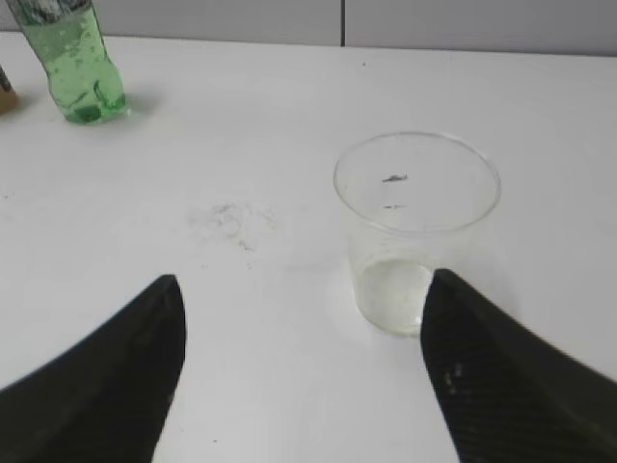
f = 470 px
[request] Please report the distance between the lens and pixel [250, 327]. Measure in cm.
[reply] 26.4 centimeters
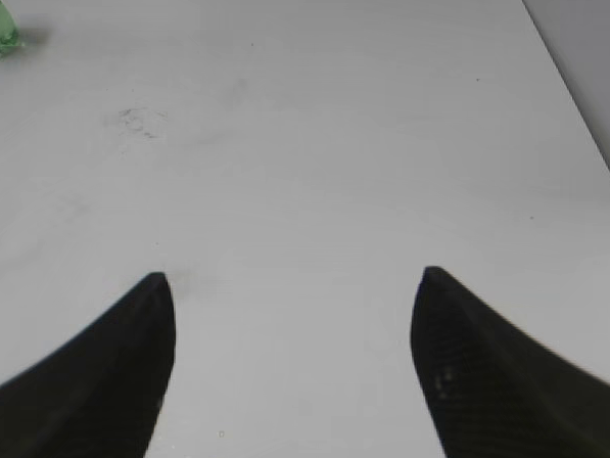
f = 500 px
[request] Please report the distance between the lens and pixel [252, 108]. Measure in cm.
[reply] 48.0 centimeters
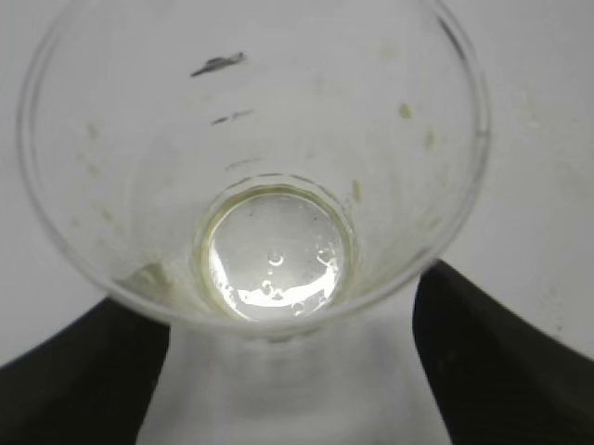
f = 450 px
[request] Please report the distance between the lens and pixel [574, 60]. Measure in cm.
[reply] 20.4 centimeters
